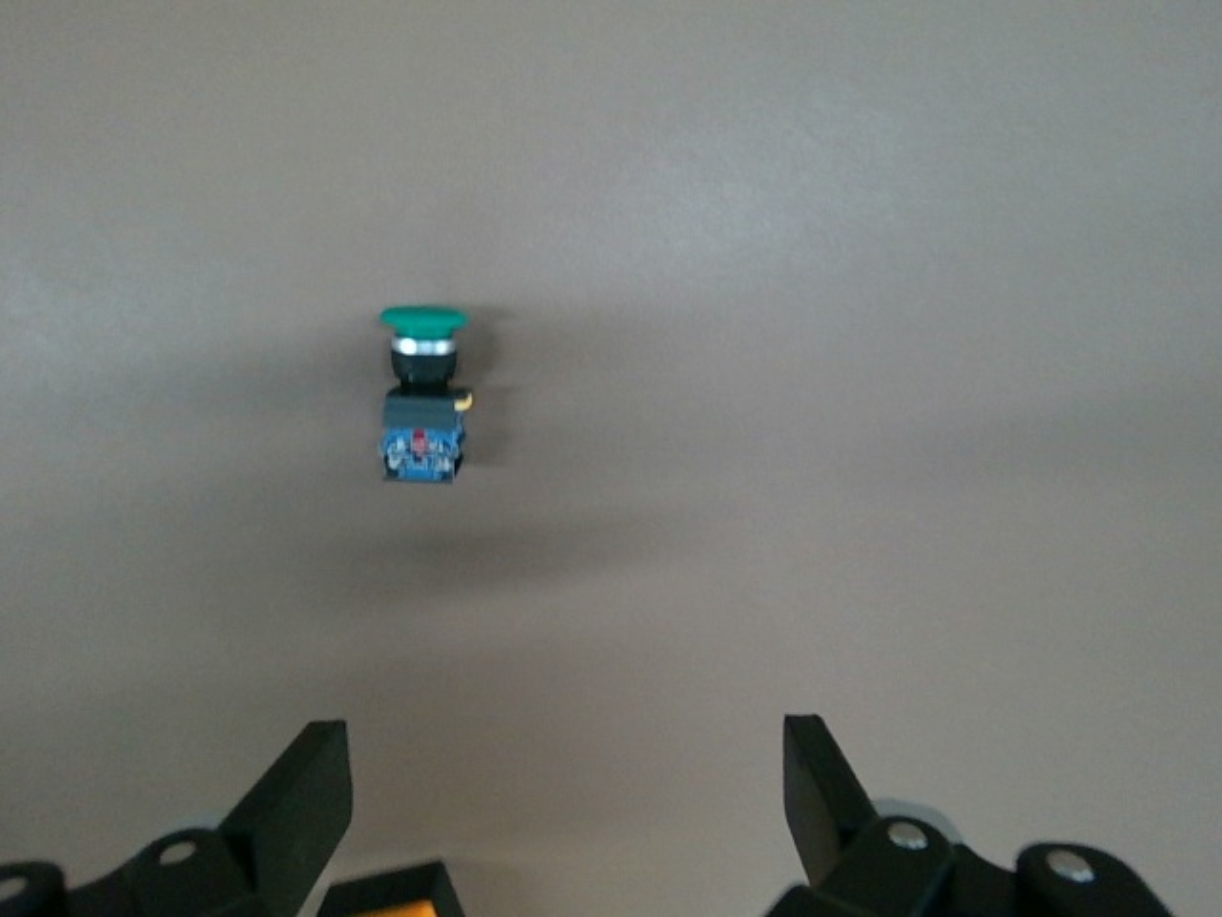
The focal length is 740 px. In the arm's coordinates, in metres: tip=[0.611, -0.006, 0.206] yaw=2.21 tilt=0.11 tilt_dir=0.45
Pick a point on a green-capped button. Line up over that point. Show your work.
Green-capped button: pixel (422, 323)
Going straight down, the gripper lands at: (598, 484)
Offset right in the picture ≈ -0.076 m
Offset up in the picture ≈ 0.082 m
Picture right, in the arm's axes = (cos(yaw), sin(yaw)) = (cos(2.21), sin(2.21)) = (-0.597, 0.803)
Picture up, in the arm's axes = (-sin(yaw), cos(yaw)) = (-0.803, -0.597)
Move = offset right * picture right + offset up * picture up = -0.076 * (-0.597, 0.803) + 0.082 * (-0.803, -0.597) = (-0.020, -0.110) m
Target = tip + move = (0.611, -0.006) + (-0.020, -0.110) = (0.591, -0.116) m
Length of the move = sqrt((-0.020)^2 + (-0.110)^2) = 0.112 m
Lined up before the move (within 0.02 m)? 0.112 >= 0.02, so no
